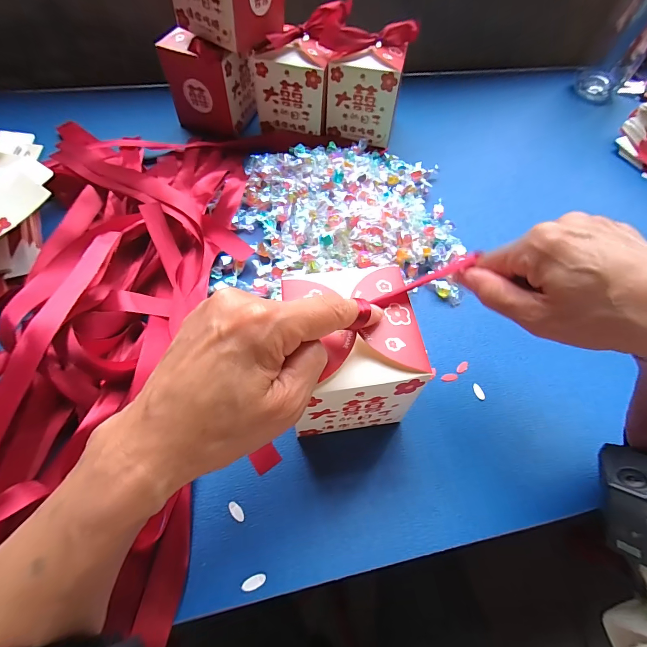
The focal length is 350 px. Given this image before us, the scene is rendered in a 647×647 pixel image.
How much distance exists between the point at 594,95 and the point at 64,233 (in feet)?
2.536

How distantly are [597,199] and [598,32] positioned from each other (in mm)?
333

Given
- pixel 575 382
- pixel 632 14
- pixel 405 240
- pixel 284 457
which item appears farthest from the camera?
pixel 632 14

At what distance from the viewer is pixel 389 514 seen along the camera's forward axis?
0.738ft

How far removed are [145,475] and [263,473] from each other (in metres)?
0.114

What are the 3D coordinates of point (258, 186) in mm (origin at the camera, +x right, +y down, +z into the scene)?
(-71, -150, 380)

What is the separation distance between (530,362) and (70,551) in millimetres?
321

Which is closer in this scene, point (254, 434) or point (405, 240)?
point (254, 434)

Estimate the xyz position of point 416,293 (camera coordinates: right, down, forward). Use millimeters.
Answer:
(88, -28, 327)

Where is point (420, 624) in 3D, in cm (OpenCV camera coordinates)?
(12.9, 39.9, 46.2)

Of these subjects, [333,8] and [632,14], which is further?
[632,14]

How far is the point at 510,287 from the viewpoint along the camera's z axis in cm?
20.5

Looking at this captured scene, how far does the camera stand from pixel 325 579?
203mm

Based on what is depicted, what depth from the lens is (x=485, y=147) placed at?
0.479m

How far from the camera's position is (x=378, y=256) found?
0.310 metres

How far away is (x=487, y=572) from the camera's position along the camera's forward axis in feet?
3.303

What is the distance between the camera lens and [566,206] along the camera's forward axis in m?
0.416

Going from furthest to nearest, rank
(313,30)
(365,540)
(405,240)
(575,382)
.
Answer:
1. (313,30)
2. (405,240)
3. (575,382)
4. (365,540)

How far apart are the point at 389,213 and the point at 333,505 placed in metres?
0.246

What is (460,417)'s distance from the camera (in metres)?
0.269

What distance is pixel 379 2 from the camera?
538 mm

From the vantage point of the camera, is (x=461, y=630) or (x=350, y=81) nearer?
(x=350, y=81)

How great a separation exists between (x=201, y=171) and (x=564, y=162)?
1.530 ft
